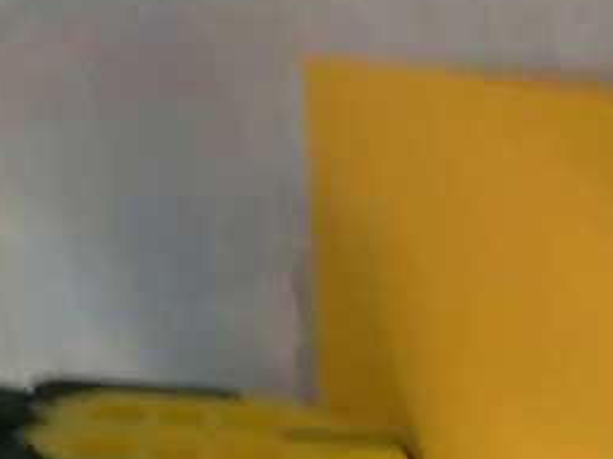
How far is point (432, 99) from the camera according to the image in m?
0.147

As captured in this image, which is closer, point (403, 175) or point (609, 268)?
point (609, 268)

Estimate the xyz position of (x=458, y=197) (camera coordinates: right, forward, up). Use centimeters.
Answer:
(2.4, 14.7, 0.5)

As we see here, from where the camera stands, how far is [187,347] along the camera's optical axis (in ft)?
0.740

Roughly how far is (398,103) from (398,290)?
3.3 cm

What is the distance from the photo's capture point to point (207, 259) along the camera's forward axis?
0.689ft

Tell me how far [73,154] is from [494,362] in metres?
0.142

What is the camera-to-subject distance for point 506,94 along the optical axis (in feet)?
0.444

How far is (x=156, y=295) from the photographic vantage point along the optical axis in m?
0.232

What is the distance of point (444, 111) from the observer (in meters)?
0.146

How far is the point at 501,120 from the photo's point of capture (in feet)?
0.450

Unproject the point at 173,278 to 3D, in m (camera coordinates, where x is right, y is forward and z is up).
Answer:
(-0.031, 0.223, -0.011)

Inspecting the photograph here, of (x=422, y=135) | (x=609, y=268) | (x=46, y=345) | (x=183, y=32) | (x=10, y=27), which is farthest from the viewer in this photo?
(x=46, y=345)

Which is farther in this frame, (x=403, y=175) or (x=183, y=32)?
(x=183, y=32)

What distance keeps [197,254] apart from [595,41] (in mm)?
114

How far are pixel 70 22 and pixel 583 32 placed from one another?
0.492 feet

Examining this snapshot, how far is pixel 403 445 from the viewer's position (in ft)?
0.565

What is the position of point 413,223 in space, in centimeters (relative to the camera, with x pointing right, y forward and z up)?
(1.8, 15.7, 0.1)

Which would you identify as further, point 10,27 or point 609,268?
point 10,27

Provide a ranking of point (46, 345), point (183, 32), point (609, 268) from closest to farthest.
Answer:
point (609, 268) → point (183, 32) → point (46, 345)

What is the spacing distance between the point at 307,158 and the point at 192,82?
38 mm

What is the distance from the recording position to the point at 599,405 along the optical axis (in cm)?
13.6

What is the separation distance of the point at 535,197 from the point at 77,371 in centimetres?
18.1
